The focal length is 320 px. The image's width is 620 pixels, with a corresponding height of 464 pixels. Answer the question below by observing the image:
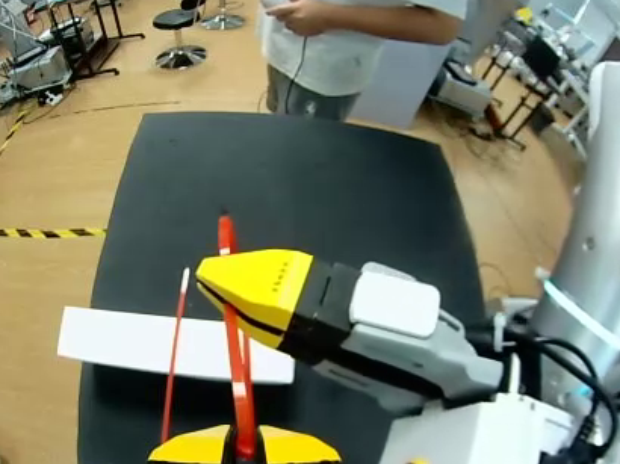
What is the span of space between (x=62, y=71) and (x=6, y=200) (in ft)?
3.47

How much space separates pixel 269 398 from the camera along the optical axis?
1.293ft

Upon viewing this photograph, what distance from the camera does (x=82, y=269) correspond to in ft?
3.72

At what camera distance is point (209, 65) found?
1967mm

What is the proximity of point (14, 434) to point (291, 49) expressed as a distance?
171.0 cm

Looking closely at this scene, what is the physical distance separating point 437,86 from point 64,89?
2643mm

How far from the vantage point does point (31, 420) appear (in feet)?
2.49

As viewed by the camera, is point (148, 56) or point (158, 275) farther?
point (148, 56)

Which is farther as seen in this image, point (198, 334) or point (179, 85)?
point (179, 85)

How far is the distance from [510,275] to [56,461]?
97.19 inches

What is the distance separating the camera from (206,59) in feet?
6.57

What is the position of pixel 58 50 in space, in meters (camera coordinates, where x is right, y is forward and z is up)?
(-1.611, 1.461, 1.410)

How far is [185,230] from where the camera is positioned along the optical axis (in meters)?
0.49

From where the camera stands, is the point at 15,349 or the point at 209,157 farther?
the point at 15,349

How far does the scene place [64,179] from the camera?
133.3 centimetres

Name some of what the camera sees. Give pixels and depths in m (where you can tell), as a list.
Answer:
- red tape [239, 371]
- long white box [136, 340]: 0.294 m

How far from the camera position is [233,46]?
2154 millimetres

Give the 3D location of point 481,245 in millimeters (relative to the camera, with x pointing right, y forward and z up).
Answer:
(999, 1671, -34)
